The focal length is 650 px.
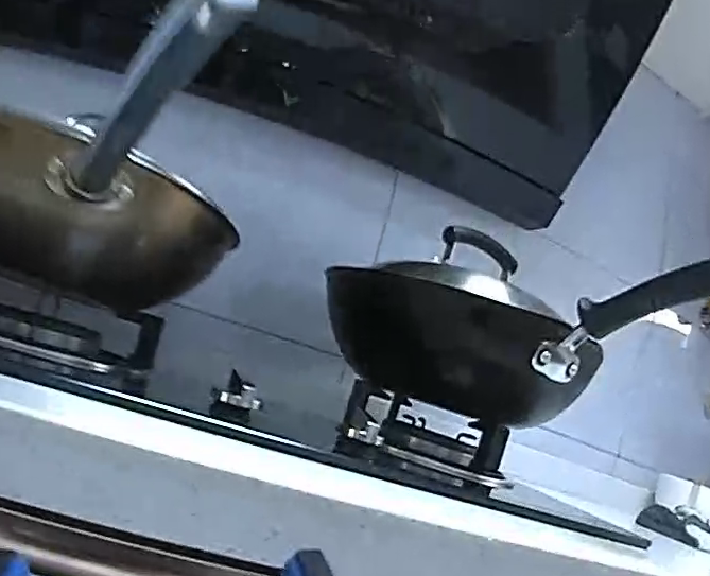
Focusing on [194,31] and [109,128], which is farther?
[109,128]

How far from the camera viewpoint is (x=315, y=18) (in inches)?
31.55

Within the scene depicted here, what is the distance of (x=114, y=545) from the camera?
0.908 feet

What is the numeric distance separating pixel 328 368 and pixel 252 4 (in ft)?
2.320

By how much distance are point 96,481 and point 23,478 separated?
0.112ft

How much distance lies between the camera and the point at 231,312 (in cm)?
88.0

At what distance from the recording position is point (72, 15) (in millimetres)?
749

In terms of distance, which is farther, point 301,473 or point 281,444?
point 281,444

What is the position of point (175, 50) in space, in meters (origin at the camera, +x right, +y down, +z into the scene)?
(-0.080, -0.119, 0.297)

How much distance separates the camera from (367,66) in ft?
2.803

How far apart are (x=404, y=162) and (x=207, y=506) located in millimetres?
735

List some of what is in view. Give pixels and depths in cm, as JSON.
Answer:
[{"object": "bronze wok", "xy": [61, 211], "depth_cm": 44.0}, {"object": "black wok", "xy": [453, 338], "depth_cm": 60.0}]

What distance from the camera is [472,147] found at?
943mm

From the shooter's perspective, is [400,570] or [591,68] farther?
[591,68]

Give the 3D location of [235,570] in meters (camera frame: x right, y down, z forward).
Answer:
(-0.055, 0.140, 0.299)

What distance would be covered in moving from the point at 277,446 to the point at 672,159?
1.175m

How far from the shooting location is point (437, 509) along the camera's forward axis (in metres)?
0.379

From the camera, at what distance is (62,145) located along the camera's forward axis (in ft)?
1.340
